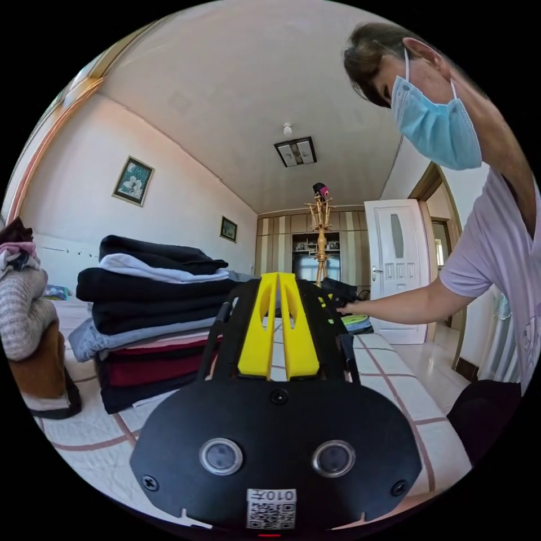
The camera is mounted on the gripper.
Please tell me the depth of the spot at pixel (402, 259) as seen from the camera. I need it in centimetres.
218 cm
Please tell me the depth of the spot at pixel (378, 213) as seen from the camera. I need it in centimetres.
236 cm
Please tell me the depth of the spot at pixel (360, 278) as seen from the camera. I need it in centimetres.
416 cm
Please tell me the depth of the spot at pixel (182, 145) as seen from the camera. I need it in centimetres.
214 cm
